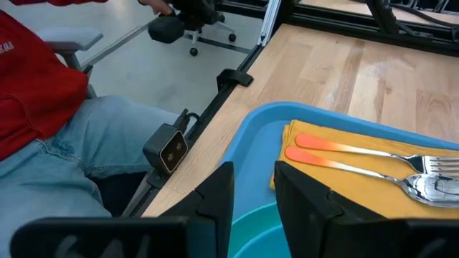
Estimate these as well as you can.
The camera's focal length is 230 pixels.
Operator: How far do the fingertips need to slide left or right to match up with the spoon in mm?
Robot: right: 215
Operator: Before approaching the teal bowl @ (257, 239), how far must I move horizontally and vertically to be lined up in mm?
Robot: right: 16 / down: 131
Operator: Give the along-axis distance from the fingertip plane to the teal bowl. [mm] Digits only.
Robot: 85
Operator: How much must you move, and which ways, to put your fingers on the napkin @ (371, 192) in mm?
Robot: right: 153 / down: 107 / forward: 129
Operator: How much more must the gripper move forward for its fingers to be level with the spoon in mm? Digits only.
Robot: 122
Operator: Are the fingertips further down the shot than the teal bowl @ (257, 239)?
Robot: no
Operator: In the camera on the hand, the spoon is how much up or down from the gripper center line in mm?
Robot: down: 97
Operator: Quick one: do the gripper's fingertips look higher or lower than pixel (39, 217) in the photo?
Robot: higher
